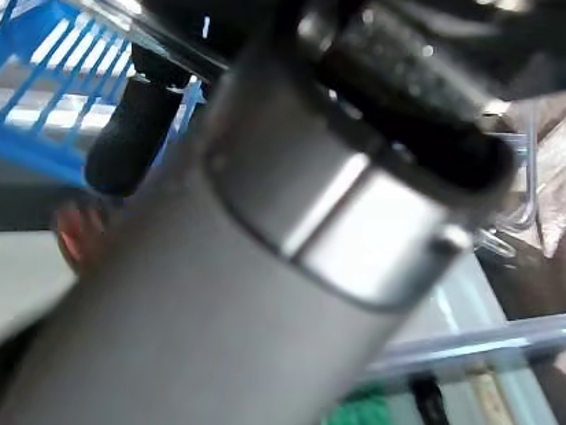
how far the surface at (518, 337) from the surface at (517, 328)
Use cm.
1.5 centimetres
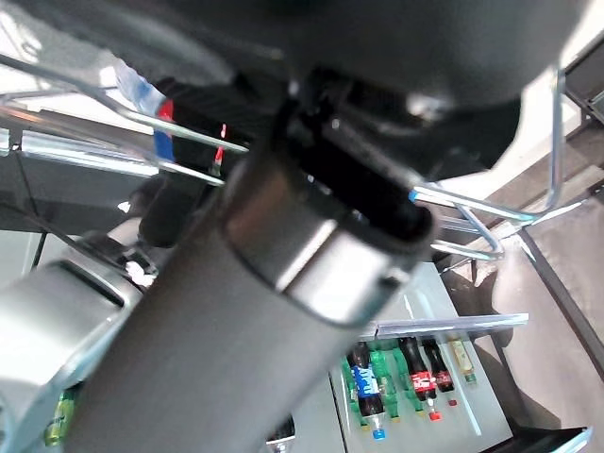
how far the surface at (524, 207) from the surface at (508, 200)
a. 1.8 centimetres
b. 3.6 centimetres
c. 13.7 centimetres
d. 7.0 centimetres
d
